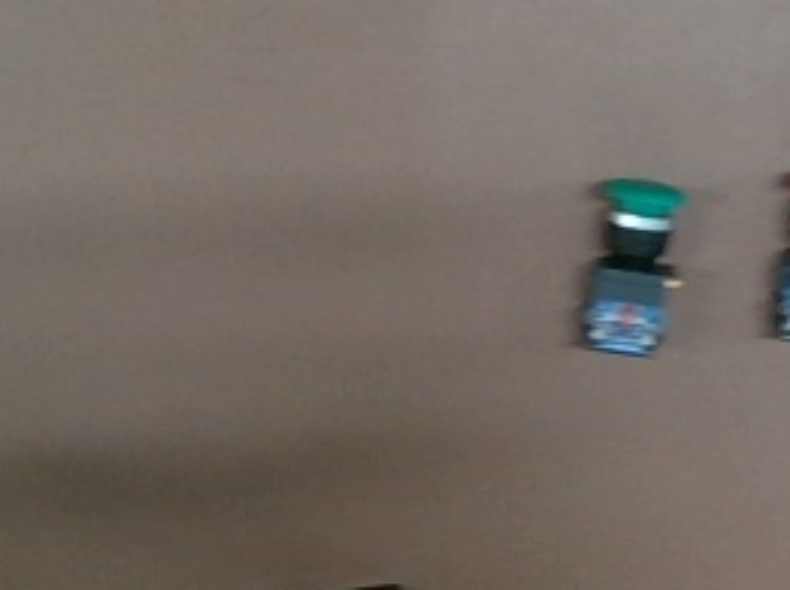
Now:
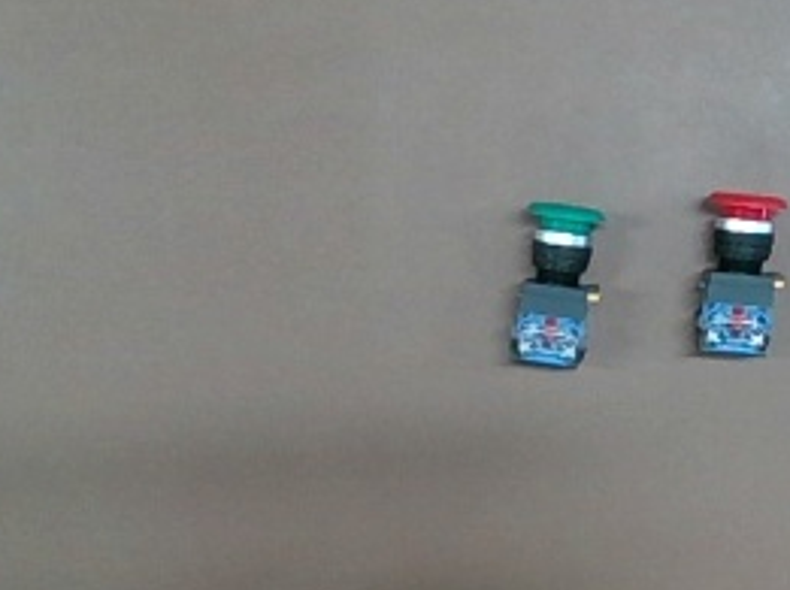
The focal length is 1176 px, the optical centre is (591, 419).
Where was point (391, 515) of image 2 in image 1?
[455, 501]
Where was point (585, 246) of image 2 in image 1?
[663, 229]
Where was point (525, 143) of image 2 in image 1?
[598, 115]
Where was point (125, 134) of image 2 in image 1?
[164, 103]
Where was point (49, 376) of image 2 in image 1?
[91, 361]
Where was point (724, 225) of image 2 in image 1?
out of view
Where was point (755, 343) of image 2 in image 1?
out of view
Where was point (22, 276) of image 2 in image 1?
[57, 256]
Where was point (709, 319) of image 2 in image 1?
out of view
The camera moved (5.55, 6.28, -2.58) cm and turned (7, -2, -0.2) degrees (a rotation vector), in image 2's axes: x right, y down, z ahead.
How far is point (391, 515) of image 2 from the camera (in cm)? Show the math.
Match in image 1: (455, 501)
Lens distortion: small
Without the rotation = (455, 501) rotated by (-7, 2, 0.2) degrees = (494, 646)
Shift in y = 646 − 515 = 131 px
Pixels from centre = 646 − 419 = 227 px
Depth = (focal length × move down − pixels from centre × move ahead) ÷ shift = (1176 × 6.28 − 227 × (-2.58)) ÷ 131 = (7385.28 − (-585.66)) ÷ 131 = 7970.94 ÷ 131 = 60.8 cm
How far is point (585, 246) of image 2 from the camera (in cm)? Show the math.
Match in image 1: (663, 229)
Lens distortion: small
Without the rotation = (663, 229) rotated by (-7, 2, 0.2) degrees = (704, 374)
Shift in y = 374 − 246 = 128 px
Pixels from centre = 374 − 419 = -45 px
Depth = (focal length × move down − pixels from centre × move ahead) ÷ shift = (1176 × 6.28 − (-45) × (-2.58)) ÷ 128 = (7385.28 − 116.1) ÷ 128 = 7269.18 ÷ 128 = 56.8 cm
